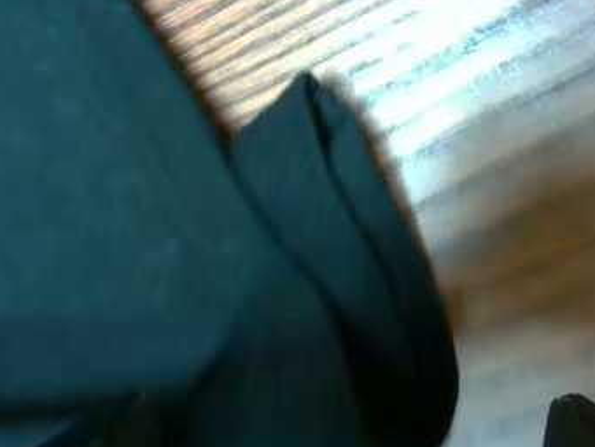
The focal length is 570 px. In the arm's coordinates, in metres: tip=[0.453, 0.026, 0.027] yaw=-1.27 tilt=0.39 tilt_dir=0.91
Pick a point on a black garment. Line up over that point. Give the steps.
Black garment: at (65, 255)
Where the gripper would land: (383, 358)
Error right in the picture ≈ -0.081 m
Error up in the picture ≈ 0.020 m
Picture right, in the arm's axes = (cos(yaw), sin(yaw)) = (cos(-1.27), sin(-1.27)) = (0.296, -0.955)
Picture up, in the arm's axes = (-sin(yaw), cos(yaw)) = (0.955, 0.296)
Move = error right × picture right + error up × picture up = -0.081 × (0.296, -0.955) + 0.020 × (0.955, 0.296) = (-0.005, 0.083) m
Target = tip + move = (0.453, 0.026) + (-0.005, 0.083) = (0.448, 0.109) m
Length of the move = √((-0.005)² + 0.083²) = 0.083 m
Lined up to begin with (within 0.02 m)? 0.083 ≥ 0.02, so no
